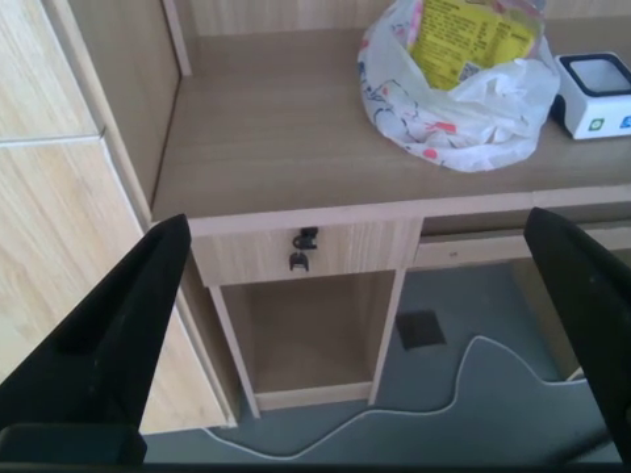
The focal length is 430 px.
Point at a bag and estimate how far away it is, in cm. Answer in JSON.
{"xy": [466, 126], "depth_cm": 49.0}
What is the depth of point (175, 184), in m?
0.509
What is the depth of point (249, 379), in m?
0.851
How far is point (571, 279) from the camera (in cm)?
10.7
